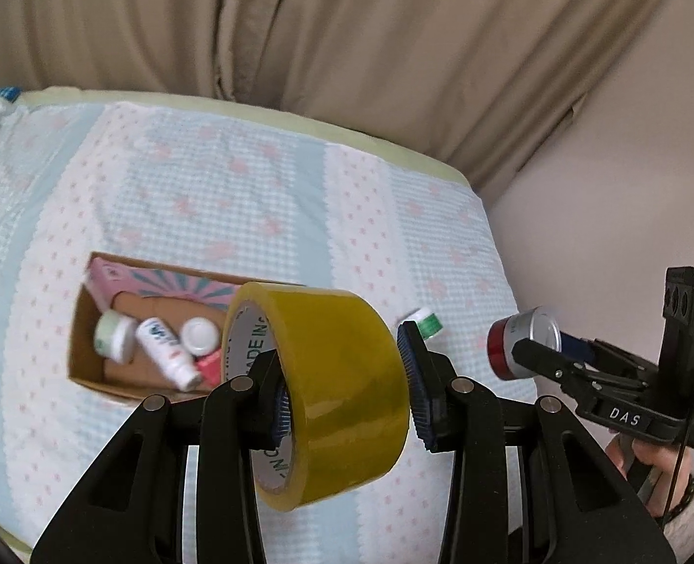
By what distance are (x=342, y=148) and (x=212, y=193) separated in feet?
1.120

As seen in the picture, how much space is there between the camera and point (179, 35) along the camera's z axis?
1.509ft

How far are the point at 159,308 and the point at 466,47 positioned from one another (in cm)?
84.7

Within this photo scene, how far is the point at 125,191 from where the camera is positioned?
430mm

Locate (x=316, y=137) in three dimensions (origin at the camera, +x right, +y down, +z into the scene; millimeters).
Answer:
(-75, -349, 672)

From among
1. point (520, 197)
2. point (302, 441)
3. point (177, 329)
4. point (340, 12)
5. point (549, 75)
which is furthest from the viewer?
point (520, 197)

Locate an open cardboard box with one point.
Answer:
[77,344]

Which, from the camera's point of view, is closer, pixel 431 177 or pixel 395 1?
pixel 395 1

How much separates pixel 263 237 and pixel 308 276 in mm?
106

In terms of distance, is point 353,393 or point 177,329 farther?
point 177,329

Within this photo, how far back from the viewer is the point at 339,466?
0.083 metres

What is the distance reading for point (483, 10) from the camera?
41.7cm

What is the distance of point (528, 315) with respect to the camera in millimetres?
192

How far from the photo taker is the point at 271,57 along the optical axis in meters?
0.618

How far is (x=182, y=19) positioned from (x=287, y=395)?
818mm

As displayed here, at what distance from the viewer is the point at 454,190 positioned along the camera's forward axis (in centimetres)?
80.8

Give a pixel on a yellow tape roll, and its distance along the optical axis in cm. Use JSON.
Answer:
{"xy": [344, 359], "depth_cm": 9.0}

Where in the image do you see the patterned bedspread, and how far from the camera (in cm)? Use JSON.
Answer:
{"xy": [206, 187], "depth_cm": 50.6}

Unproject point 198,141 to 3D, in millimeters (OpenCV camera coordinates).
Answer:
(-320, -291, 533)

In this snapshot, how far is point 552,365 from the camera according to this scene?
0.507 feet
